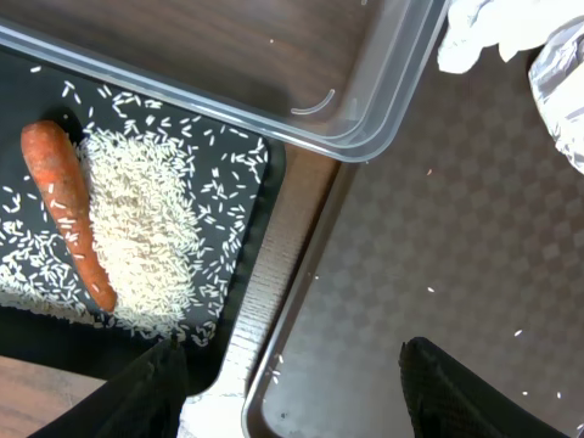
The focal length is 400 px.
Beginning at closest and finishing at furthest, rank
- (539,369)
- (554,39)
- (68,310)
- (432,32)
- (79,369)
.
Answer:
(432,32) < (554,39) < (79,369) < (68,310) < (539,369)

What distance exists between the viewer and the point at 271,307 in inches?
11.43

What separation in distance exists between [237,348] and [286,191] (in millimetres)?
125

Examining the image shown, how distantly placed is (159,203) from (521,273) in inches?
10.47

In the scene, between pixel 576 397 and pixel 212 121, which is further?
pixel 576 397

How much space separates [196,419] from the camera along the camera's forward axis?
31.1cm

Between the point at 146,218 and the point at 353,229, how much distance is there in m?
0.141

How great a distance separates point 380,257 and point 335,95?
0.117 meters

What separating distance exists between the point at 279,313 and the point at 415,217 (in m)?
0.120

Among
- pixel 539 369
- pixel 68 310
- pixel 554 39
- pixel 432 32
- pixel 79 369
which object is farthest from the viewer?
pixel 539 369

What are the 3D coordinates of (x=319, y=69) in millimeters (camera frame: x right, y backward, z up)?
(17, -252, 95)

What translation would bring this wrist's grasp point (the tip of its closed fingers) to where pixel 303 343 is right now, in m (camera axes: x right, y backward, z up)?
(0.010, -0.203, -0.060)

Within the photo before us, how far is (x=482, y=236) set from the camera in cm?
28.6

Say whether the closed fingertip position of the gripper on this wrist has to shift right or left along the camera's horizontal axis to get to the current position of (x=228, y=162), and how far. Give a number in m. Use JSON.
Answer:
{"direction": "left", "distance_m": 0.041}

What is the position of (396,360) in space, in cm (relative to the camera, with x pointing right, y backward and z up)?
(8.1, -30.7, -11.0)

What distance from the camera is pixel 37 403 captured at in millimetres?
299

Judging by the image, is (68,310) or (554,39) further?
(68,310)

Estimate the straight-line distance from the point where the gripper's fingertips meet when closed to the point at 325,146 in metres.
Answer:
0.100

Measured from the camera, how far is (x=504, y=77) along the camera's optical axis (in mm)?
259

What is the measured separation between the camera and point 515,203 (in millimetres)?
281

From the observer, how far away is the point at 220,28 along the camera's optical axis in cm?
24.2

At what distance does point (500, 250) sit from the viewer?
11.37 inches

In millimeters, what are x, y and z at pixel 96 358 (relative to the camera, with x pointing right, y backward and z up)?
(-134, -267, -95)

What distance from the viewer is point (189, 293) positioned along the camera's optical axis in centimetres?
28.1

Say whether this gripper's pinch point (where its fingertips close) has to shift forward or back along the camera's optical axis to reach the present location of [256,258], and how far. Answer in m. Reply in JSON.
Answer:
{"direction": "forward", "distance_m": 0.181}

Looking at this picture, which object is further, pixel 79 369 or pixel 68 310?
pixel 68 310

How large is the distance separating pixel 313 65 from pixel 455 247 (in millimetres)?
162
